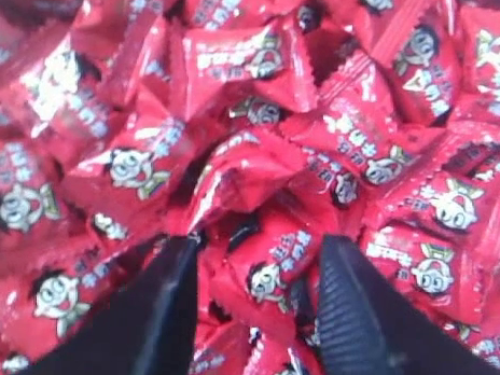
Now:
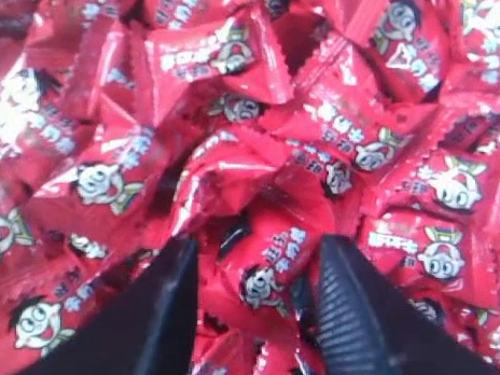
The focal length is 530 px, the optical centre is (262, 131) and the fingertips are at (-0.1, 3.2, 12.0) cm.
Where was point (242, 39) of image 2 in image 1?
[275, 47]
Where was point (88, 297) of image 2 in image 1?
[104, 276]
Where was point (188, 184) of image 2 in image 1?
[210, 178]
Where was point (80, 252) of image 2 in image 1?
[101, 232]
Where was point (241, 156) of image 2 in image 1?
[262, 158]
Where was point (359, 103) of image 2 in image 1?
[375, 120]
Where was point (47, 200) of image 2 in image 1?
[81, 179]
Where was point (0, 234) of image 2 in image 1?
[31, 206]
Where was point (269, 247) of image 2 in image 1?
[277, 246]
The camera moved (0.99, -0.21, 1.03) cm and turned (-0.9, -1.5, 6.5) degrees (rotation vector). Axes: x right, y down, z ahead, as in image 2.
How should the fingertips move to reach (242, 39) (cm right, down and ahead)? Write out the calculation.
Same point in image 1: (275, 47)
Lens distortion: small
Corrected for the turn = (275, 47) rotated by (0.9, 1.5, -6.5) degrees = (279, 37)
Shift in x = 279 - 242 = 37 px
Pixels from centre = 279 - 262 = 17 px
Depth = (focal length * move right - pixels from centre * move ahead) / shift = (530 * 0.99 - 17 * 1.03) / 37 = (524.7 - 17.51) / 37 = 507.19 / 37 = 13.7 cm
Right of the camera = (x - centre x) * depth / focal length = (242 - 262) * 13.7 / 530 = -0.5 cm
Down from the camera = (y - centre y) * depth / focal length = (39 - 131) * 13.7 / 530 = -2.4 cm
From the fingertips = (right, down, depth) - fingertips = (-0.5, -2.4, 13.7) - (-0.1, 3.2, 12.0) = (-0.4, -5.6, 1.7) cm
Between the fingers? no
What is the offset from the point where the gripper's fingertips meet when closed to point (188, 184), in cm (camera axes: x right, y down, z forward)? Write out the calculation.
Same point in image 1: (210, 178)
Lens distortion: small
Corrected for the turn = (210, 178) rotated by (0.9, 1.5, -6.5) degrees = (229, 174)
Shift in x = 229 - 188 = 41 px
Pixels from centre = 229 - 262 = -33 px
Depth = (focal length * move right - pixels from centre * move ahead) / shift = (530 * 0.99 - (-33) * 1.03) / 41 = (524.7 - (-33.99)) / 41 = 558.69 / 41 = 13.6 cm
Right of the camera = (x - centre x) * depth / focal length = (188 - 262) * 13.6 / 530 = -1.9 cm
Down from the camera = (y - centre y) * depth / focal length = (184 - 131) * 13.6 / 530 = 1.4 cm
From the fingertips = (right, down, depth) - fingertips = (-1.9, 1.4, 13.6) - (-0.1, 3.2, 12.0) = (-1.8, -1.8, 1.6) cm
Between the fingers? no
